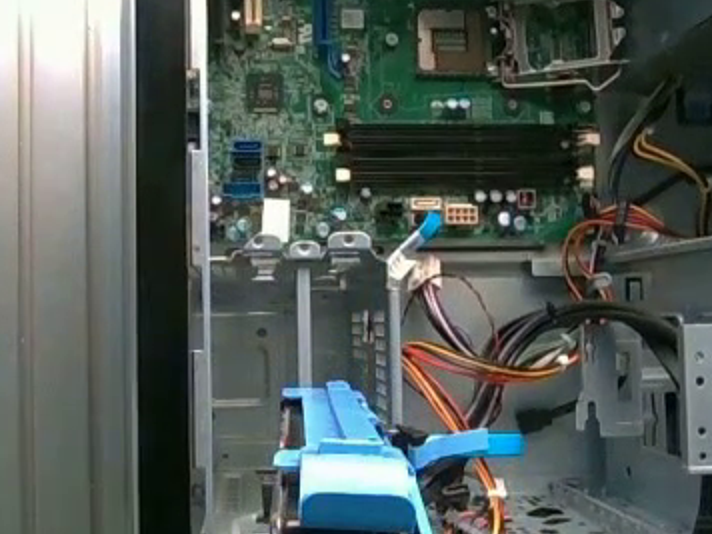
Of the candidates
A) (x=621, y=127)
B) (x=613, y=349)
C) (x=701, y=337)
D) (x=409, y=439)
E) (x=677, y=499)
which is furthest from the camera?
(x=621, y=127)

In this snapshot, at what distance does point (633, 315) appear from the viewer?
15.81 inches

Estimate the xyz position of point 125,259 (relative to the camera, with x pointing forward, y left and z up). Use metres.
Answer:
(0.459, 0.137, 0.005)

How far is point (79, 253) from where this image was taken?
0.457m

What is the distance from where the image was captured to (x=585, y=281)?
18.52 inches

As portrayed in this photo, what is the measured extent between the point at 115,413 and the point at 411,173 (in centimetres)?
22.2

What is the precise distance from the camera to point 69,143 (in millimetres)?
460

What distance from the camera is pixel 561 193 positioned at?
478mm

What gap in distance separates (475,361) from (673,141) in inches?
8.18

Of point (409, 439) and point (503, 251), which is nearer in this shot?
point (409, 439)

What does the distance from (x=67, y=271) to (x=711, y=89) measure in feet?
1.336

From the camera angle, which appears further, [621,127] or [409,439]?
[621,127]

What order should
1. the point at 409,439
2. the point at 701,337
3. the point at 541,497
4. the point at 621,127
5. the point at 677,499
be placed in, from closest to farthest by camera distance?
1. the point at 409,439
2. the point at 701,337
3. the point at 677,499
4. the point at 541,497
5. the point at 621,127

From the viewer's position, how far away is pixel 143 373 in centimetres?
28.6

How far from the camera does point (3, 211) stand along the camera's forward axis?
1.482ft

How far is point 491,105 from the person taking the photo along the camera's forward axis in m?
0.476

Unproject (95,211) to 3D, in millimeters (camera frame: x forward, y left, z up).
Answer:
(460, 155, 33)

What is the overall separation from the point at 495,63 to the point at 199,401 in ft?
0.937

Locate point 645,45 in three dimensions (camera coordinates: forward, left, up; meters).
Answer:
(0.444, -0.157, 0.121)

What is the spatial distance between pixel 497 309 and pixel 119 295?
0.738ft

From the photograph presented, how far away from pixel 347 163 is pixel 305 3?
0.099 meters

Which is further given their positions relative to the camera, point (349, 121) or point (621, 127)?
point (621, 127)

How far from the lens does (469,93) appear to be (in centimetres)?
47.5
